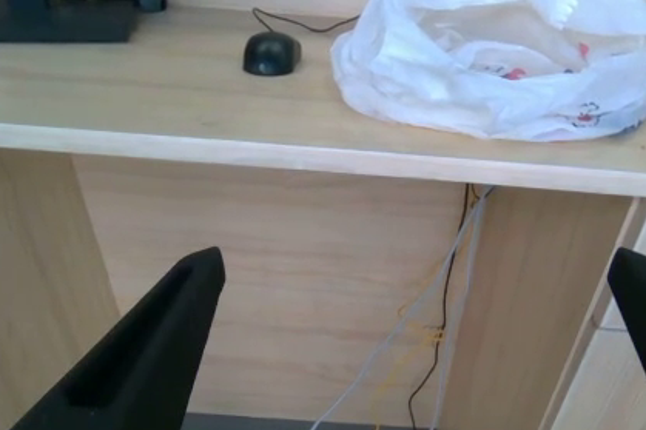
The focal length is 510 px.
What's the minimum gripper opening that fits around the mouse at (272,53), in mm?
60 millimetres
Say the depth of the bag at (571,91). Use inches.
14.9 inches
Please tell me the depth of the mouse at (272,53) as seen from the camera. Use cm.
52.1 centimetres
